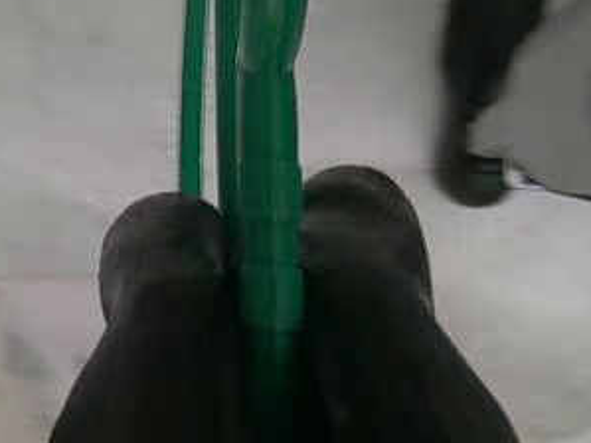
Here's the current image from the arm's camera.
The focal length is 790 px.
[request] How far from the camera would you say the spot at pixel (28, 269) is?
[reply] roughly 663 millimetres
[request] Can you estimate how far the spot at pixel (28, 269) is from the spot at pixel (423, 133)?
[reply] roughly 346 millimetres
[request] So how far is the spot at pixel (190, 204) from the spot at pixel (301, 372)?
[reply] roughly 23 millimetres
[request] If I'm looking through this camera, how far away is the spot at pixel (441, 337)?
[reply] roughly 71 millimetres
[request] Distance of the spot at pixel (420, 171) from camera < 400 millimetres? Return a boolean.
[reply] false
[request] what depth is the spot at pixel (546, 277) at
[reply] roughly 681 millimetres
[request] In this picture, how far from the camera is the spot at pixel (190, 204)?
[reply] roughly 83 millimetres
[request] what is distance of the spot at pixel (301, 372) to the camera
[reply] roughly 70 millimetres
